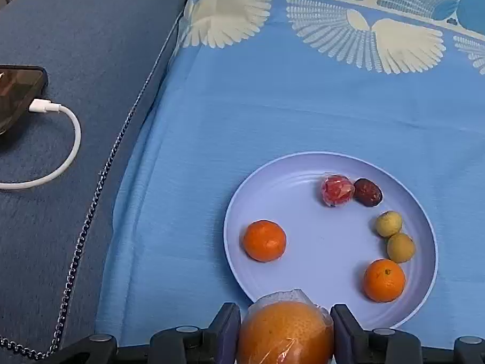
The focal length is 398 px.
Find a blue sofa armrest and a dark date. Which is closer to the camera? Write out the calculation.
Blue sofa armrest: at (54, 87), depth ≈ 26.7 cm
Dark date: at (368, 192), depth ≈ 39.5 cm
Comparison: 26.7 < 39.5
Closer to the camera: blue sofa armrest
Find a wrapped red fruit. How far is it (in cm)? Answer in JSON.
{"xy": [336, 190], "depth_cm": 38.4}
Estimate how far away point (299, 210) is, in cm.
39.1
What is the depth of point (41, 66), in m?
0.242
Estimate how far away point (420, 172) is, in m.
0.449
